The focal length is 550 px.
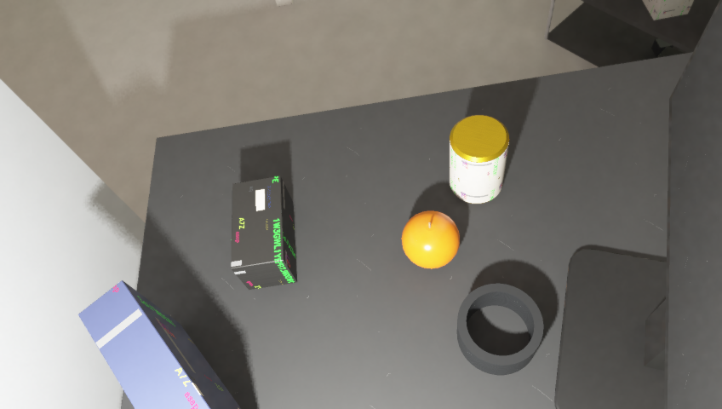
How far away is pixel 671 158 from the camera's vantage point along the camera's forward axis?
0.623m

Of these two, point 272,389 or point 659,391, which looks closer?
point 659,391

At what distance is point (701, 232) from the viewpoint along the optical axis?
0.488m

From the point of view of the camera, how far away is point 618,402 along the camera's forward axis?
610mm

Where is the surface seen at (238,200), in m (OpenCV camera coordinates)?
(-0.164, -0.005, 0.739)

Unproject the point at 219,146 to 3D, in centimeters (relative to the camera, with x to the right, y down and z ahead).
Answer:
(-22.8, -9.4, 88.7)

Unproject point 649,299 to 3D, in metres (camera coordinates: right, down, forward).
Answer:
(0.346, 0.114, 0.661)

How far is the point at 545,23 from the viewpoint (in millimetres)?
1839

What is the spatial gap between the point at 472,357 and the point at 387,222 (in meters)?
0.225

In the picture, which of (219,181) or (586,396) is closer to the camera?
(586,396)

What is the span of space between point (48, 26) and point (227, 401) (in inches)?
84.00

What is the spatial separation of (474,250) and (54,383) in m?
0.641

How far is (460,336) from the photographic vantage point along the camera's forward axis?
637 millimetres

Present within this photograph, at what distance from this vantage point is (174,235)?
813 mm

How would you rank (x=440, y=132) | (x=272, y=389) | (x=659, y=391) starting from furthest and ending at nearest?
(x=440, y=132), (x=272, y=389), (x=659, y=391)

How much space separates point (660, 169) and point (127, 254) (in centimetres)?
93.5

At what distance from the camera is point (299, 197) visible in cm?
81.7

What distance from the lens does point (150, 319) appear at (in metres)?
0.585

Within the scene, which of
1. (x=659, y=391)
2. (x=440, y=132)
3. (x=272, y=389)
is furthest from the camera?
(x=440, y=132)

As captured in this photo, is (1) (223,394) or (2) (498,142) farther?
(2) (498,142)

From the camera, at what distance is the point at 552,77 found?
0.863 metres

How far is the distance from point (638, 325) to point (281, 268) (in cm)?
43.6

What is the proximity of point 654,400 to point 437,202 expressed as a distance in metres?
0.352
